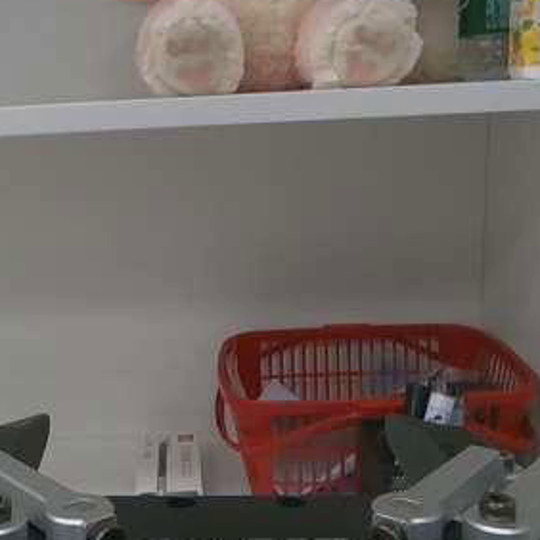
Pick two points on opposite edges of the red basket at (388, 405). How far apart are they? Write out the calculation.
Physical size ≈ 25.8 cm
Edge pixels: (217, 417), (539, 396)
Apparent size = √((539 - 217)² + (417 - 396)²) = 323 px
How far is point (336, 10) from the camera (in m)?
0.487
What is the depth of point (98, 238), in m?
0.744
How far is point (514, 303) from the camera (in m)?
0.648
